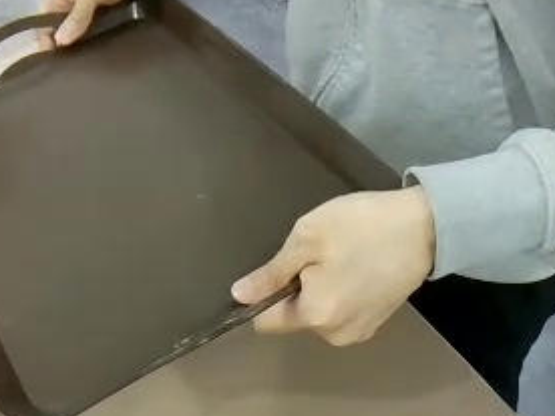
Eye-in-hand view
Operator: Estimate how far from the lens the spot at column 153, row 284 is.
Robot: 481 millimeters
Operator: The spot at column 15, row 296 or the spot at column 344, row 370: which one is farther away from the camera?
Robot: The spot at column 344, row 370
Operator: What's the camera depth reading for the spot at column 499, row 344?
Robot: 755 millimeters
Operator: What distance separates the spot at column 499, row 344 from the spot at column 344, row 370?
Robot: 240 millimeters
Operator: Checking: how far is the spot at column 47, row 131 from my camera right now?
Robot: 593 millimeters
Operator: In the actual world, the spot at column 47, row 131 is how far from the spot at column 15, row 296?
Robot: 170 millimeters
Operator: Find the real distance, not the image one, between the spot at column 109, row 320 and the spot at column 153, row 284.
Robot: 40 millimeters
